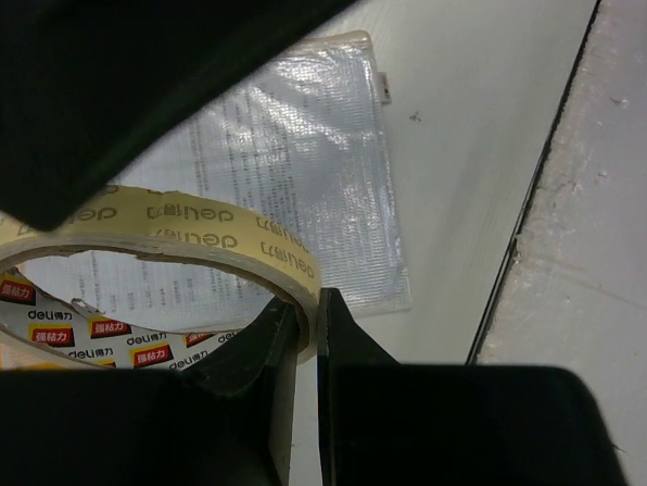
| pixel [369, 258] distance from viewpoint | 35 cm. |
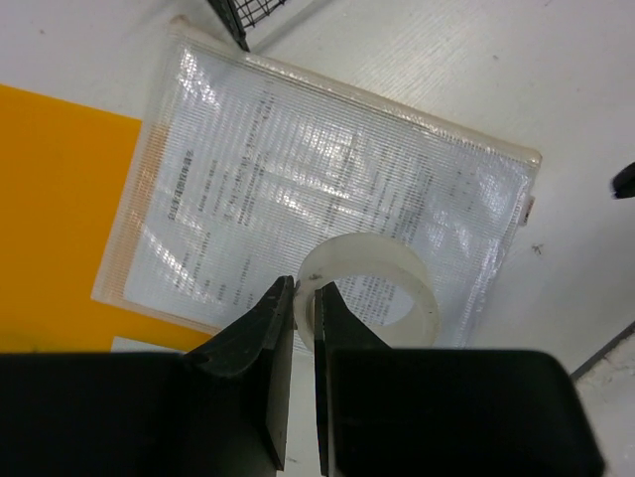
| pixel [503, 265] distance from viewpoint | 34 cm. |
